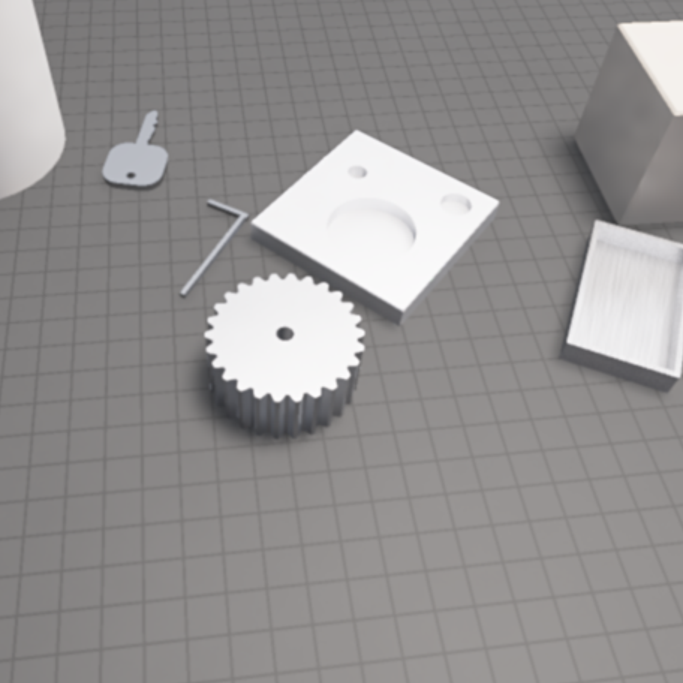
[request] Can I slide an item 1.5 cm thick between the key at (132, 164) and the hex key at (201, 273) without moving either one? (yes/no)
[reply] yes
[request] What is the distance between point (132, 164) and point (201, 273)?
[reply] ~6.7 cm
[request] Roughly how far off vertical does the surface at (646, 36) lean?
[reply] ~90°
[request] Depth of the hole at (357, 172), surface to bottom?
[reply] ~0.5 cm
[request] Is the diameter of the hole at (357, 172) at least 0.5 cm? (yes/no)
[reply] yes
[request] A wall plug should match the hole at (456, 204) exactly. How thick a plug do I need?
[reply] ~1.3 cm
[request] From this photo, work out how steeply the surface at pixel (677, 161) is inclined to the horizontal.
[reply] ~90°
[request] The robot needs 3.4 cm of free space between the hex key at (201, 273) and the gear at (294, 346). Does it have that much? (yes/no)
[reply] no
